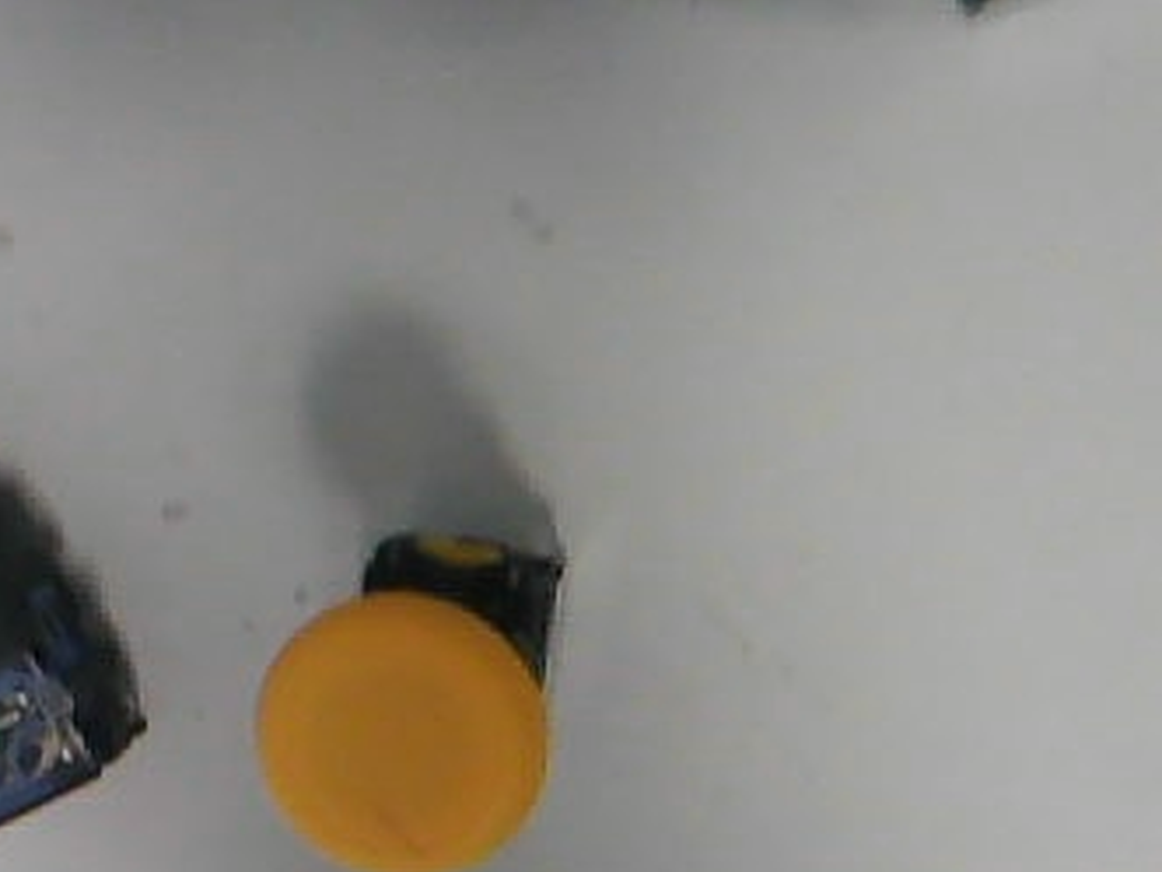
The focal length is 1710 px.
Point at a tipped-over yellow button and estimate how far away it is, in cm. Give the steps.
Location: (400, 716)
Edge pixels: (260, 735), (547, 735)
Apparent span = 547 − 260 = 287 px
Real span ≈ 3.8 cm
Distance from the camera = focal length × real span / apparent span = 1710 × 3.8 / 287 = 22.6 cm
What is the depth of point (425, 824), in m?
0.222
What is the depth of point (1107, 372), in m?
0.270
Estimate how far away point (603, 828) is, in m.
0.295
